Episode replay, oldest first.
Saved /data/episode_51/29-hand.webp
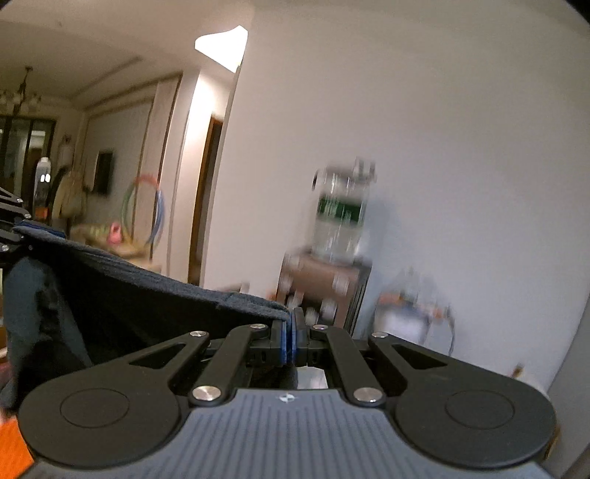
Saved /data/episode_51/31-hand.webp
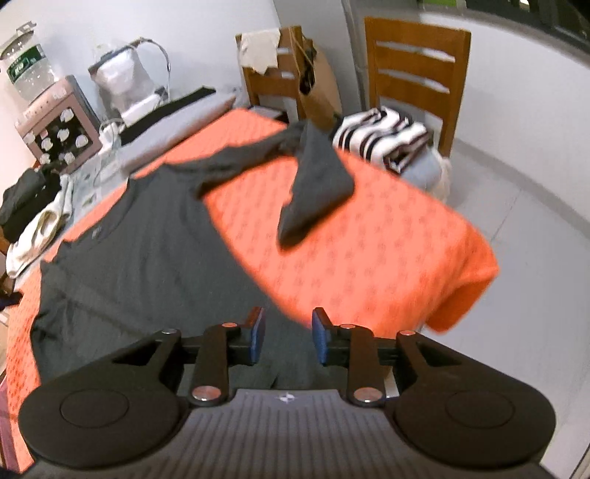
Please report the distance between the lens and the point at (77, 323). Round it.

12 inches.

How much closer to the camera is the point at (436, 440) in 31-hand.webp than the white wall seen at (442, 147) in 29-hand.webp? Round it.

32 inches.

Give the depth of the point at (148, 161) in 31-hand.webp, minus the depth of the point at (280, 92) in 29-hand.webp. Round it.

-23 inches.

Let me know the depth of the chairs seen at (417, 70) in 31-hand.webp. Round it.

27 inches.

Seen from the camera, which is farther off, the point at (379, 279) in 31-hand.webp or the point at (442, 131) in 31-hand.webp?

The point at (442, 131) in 31-hand.webp.

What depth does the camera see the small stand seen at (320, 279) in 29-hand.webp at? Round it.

34 inches.

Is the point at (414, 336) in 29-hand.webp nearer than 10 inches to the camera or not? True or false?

False.

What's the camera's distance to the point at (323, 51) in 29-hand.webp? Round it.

40 inches.

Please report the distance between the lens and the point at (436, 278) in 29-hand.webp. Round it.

36 inches.

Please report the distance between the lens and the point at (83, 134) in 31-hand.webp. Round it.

29 inches.

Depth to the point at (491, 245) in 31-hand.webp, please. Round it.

39 inches.

